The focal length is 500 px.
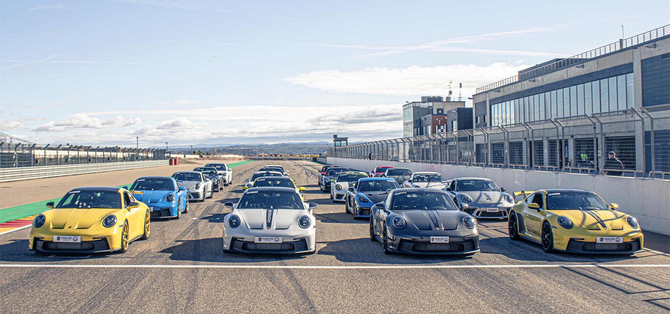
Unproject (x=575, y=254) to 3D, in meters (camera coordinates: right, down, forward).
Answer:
(4.26, 1.74, 8.96)

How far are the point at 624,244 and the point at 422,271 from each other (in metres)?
3.85

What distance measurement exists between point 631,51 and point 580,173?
66.4 feet

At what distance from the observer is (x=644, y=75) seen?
2958 cm

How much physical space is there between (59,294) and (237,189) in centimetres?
2087

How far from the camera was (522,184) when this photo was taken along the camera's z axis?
18328 millimetres

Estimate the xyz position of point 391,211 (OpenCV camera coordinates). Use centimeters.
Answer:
(106, 103, 945)

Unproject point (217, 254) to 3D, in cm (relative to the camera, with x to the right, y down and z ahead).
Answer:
(-201, 168, 868)

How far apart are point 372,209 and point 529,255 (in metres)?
3.21

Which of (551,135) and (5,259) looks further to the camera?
(551,135)

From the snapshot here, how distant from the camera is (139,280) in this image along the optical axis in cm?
679

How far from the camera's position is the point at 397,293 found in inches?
243

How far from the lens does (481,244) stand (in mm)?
9984

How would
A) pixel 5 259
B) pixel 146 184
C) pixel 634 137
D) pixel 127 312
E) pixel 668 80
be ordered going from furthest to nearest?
1. pixel 668 80
2. pixel 146 184
3. pixel 634 137
4. pixel 5 259
5. pixel 127 312

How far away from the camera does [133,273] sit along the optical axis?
23.7 ft

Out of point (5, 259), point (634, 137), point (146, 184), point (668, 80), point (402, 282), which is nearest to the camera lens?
point (402, 282)

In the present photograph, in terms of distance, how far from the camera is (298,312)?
5.40 meters

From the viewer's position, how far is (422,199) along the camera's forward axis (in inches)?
395

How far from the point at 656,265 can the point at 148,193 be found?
11.6m

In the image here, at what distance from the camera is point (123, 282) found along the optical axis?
670 centimetres

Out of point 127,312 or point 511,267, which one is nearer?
point 127,312

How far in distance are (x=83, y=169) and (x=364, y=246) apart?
135 ft
